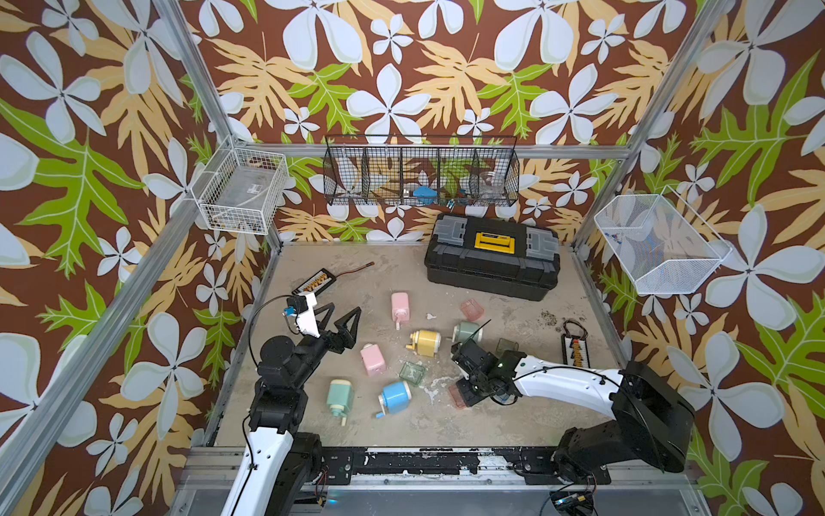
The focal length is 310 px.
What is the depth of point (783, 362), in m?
0.557
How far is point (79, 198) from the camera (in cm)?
51.0
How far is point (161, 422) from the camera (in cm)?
68.2
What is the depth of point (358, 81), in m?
0.812
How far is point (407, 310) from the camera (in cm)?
96.4
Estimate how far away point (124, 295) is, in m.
0.580
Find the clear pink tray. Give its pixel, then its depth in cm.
(472, 311), 103.5 cm
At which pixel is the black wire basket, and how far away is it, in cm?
(443, 171), 99.2 cm
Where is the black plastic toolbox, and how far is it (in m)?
(508, 257), 0.954 m
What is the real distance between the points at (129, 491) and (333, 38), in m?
1.044
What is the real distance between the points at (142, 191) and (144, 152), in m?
0.081
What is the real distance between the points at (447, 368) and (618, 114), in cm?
86.8
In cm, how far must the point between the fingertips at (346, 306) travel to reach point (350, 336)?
9.0
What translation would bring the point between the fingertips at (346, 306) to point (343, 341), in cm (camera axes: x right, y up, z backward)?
0.7, -6.6, 6.5
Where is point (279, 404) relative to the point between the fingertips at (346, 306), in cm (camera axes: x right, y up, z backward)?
-8.4, -15.5, 16.7
